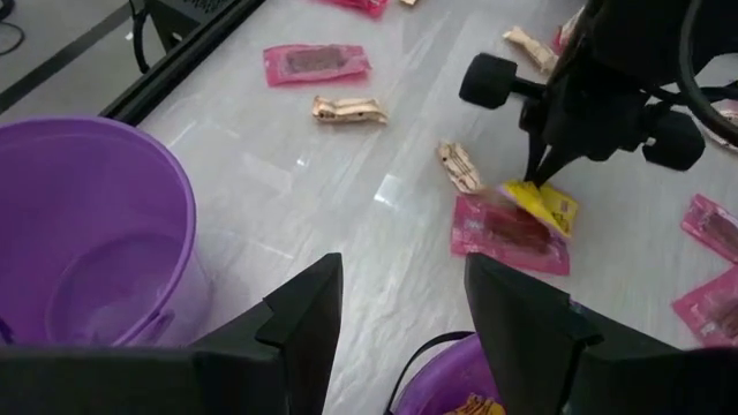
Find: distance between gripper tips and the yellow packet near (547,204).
~29.2 centimetres
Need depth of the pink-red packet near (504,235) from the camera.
~33.9 centimetres
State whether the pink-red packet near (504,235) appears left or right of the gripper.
right
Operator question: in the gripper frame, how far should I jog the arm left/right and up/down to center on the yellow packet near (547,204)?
15.6 centimetres to the right, then 5.9 centimetres down
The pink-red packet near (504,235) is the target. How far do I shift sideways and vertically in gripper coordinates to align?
10.9 centimetres to the right, then 8.1 centimetres down
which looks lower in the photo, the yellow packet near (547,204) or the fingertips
the fingertips
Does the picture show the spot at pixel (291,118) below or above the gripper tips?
above
